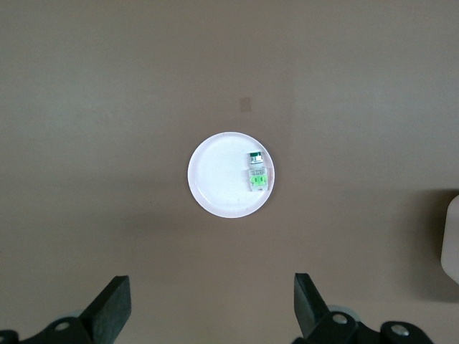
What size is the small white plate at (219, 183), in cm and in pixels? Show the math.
Physical span ≈ 18.4 cm
Edges: (188, 174), (274, 174)
Span in the image = 274 − 188 = 86 px
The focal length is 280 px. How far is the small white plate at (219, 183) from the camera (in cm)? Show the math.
Distance = focal length × physical span / span in the image = 280 × 18.4 / 86 = 59.9 cm
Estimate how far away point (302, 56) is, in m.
0.561
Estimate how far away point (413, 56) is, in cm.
54.9
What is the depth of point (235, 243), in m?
0.627
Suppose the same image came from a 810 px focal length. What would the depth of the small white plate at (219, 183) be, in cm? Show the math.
Distance = focal length × physical span / span in the image = 810 × 18.4 / 86 = 173.3 cm
